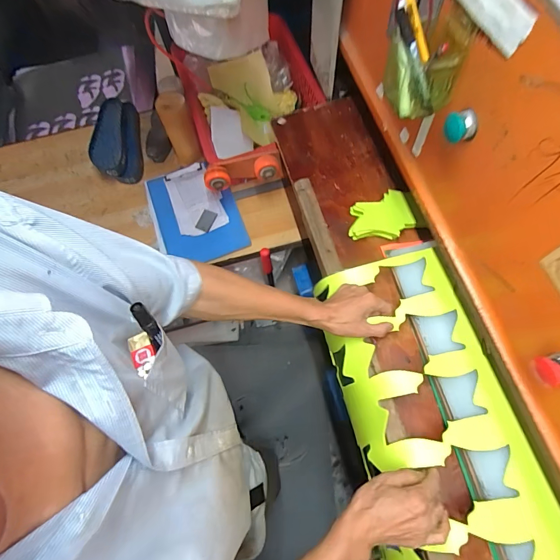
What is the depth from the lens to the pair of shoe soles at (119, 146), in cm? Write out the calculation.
Edges: (113, 98), (120, 183)
Real size parallel to the image plane: about 26.5 cm
Apparent size = sqrt((120 - 113)^2 + (183 - 98)^2) = 85 px
Focal length: about 350 px
Distance = focal length * real size / apparent size = 350 * 26.5 / 85 = 109.1 cm
